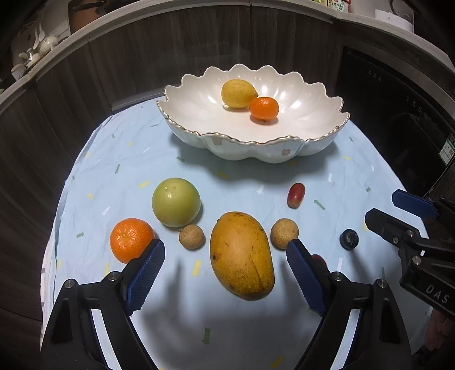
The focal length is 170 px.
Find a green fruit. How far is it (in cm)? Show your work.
Position in the image: (176, 199)
Opposite edges: (158, 185), (193, 219)
Span in the image = √((193 − 158)² + (219 − 185)²) = 49 px
True span ≈ 4.5 cm
Distance = focal length × true span ÷ span in the image = 170 × 4.5 ÷ 49 = 15.6 cm
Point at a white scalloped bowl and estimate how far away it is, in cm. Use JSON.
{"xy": [308, 121], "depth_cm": 25.6}
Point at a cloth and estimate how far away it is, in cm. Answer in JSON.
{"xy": [133, 150], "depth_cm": 24.6}
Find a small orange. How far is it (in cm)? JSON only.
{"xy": [131, 235], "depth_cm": 13.2}
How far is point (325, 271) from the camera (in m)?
0.073
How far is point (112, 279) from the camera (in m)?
0.065
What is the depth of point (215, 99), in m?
0.304
